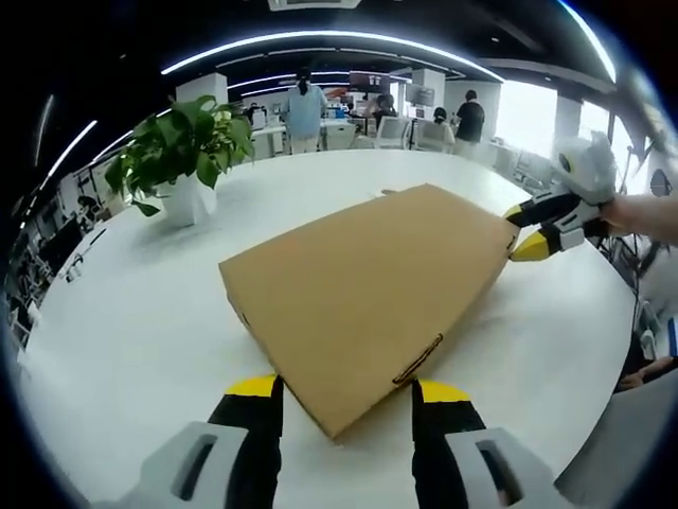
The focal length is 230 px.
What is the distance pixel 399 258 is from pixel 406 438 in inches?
5.77

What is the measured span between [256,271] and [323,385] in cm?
8.8

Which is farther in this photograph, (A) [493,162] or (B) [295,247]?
(A) [493,162]

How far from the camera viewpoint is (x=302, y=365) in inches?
3.91

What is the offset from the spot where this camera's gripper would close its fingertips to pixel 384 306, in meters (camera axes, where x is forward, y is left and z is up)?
(0.000, -0.022, 0.033)

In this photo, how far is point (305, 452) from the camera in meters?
0.136

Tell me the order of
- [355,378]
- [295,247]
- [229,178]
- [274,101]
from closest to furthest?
[355,378], [295,247], [229,178], [274,101]

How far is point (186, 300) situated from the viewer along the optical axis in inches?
9.97

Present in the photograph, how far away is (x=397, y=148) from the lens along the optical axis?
2.257 m

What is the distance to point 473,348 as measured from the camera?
205mm

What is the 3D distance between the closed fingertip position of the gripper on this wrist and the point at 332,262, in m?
0.066

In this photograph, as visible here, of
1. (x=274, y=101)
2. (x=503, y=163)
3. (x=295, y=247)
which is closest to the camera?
(x=295, y=247)

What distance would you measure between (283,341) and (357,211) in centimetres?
13.8

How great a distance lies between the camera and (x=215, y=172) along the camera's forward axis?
0.325 meters

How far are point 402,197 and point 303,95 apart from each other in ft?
8.326

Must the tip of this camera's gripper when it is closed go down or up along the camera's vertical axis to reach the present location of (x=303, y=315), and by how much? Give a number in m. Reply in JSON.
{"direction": "up", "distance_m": 0.029}

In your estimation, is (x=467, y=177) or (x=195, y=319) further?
(x=467, y=177)

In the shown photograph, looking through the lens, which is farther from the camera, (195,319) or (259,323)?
(195,319)

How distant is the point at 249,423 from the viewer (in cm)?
6.4

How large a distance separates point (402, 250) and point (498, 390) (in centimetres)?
17.2

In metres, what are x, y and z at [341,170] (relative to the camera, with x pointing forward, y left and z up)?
(0.654, 0.025, 0.339)

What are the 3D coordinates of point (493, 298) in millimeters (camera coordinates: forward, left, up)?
(255, -193, -29)

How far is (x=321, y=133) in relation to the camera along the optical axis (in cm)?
246.8

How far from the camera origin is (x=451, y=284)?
139 millimetres

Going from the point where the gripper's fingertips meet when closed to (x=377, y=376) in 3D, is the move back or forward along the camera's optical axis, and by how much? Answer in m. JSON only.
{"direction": "back", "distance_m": 0.029}

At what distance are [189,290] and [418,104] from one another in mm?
3764

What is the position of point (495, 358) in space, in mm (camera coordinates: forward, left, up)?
(191, -157, -88)
